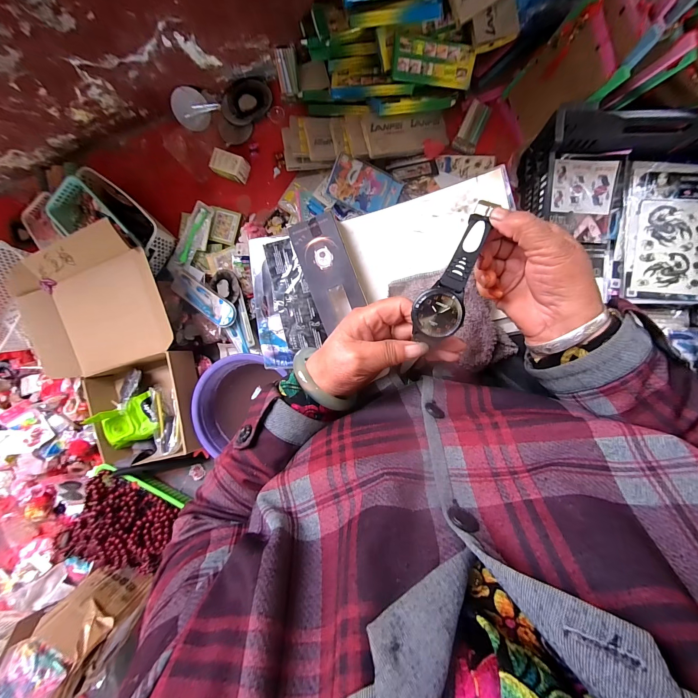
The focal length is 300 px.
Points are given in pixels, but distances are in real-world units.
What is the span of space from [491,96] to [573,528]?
2.994ft

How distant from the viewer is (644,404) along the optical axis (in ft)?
0.752

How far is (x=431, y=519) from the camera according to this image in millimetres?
189

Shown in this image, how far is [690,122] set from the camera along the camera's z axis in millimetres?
565

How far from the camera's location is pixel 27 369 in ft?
3.082

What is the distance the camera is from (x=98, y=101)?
0.741 m

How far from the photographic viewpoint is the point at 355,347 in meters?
0.249

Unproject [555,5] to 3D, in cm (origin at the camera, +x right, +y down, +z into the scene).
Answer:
(41.1, -68.2, 60.0)

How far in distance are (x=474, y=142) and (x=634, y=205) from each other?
377 mm

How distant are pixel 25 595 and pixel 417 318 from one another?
1.574 m

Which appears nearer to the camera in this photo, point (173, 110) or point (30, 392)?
point (173, 110)

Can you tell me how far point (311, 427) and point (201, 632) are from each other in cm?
15.2

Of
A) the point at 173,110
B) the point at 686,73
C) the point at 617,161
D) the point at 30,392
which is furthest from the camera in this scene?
the point at 30,392

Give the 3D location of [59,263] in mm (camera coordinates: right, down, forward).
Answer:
(-736, -217, 768)

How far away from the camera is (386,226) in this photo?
1.181 feet

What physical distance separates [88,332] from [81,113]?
1.833 feet

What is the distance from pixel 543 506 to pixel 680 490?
0.079 metres

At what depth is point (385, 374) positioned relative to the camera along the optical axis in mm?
370

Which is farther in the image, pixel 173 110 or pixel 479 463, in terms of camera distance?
pixel 173 110

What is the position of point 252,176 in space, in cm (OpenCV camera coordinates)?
(-26.3, -46.9, 82.0)

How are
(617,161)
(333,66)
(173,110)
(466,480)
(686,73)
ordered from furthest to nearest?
(173,110), (333,66), (617,161), (686,73), (466,480)

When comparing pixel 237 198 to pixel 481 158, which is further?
pixel 237 198

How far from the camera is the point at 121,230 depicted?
0.749m
